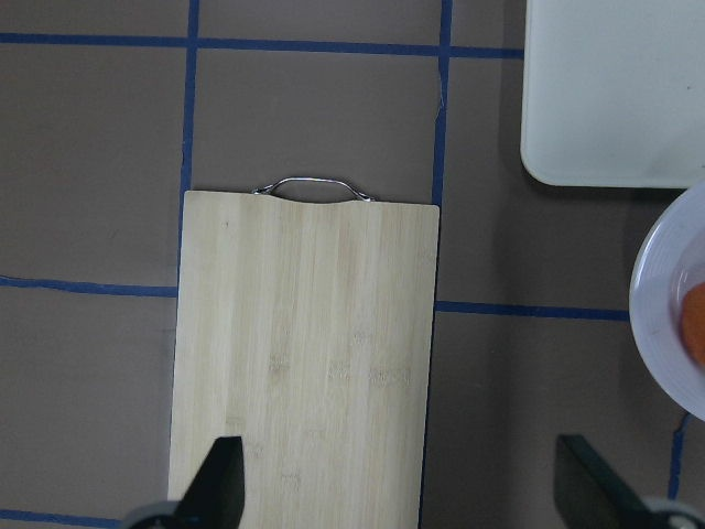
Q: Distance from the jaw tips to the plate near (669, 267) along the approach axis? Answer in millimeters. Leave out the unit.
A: 299
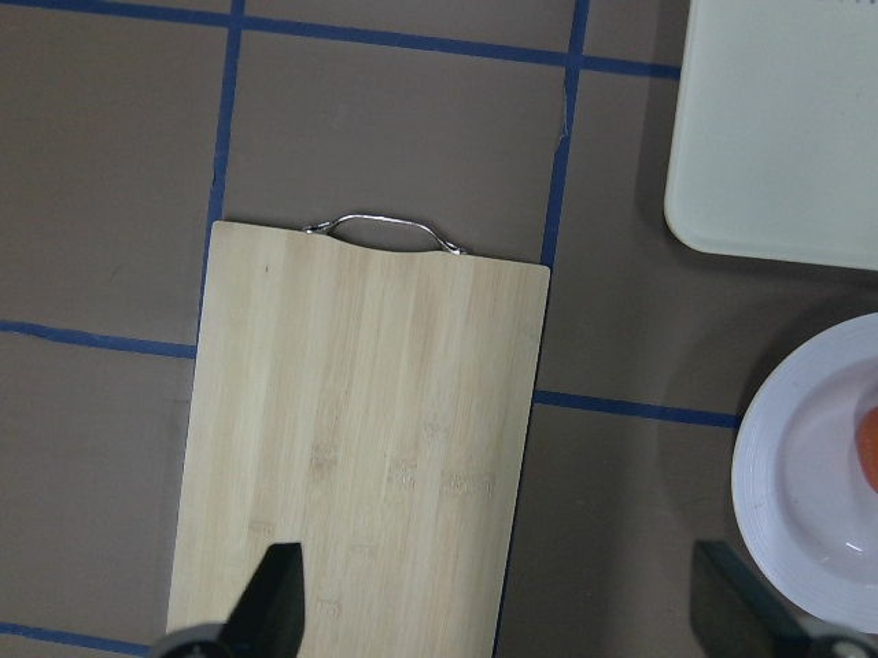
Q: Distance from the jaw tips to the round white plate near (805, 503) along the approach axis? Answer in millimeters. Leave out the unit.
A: 283
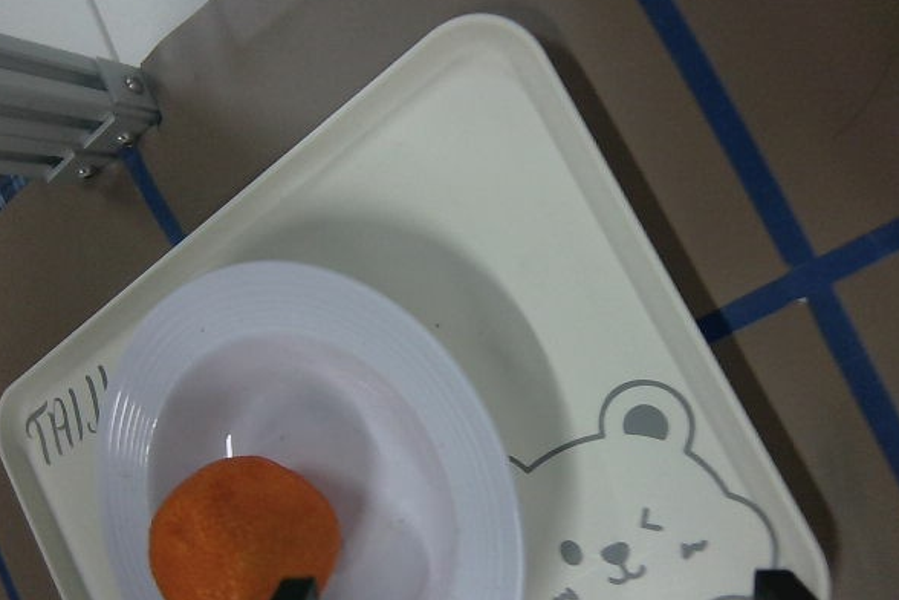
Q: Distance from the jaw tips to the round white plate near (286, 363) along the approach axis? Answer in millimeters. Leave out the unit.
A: 164
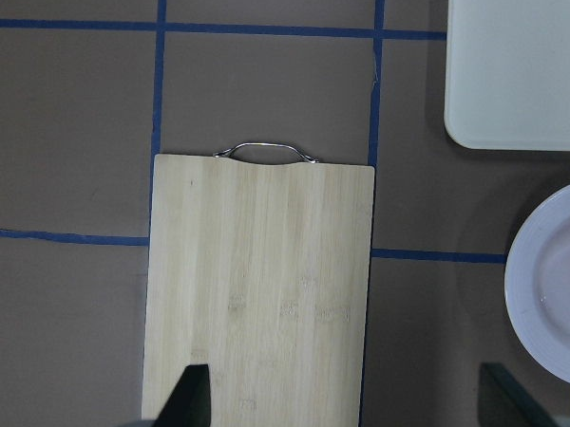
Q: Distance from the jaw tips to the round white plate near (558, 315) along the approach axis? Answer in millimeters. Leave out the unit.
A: 306
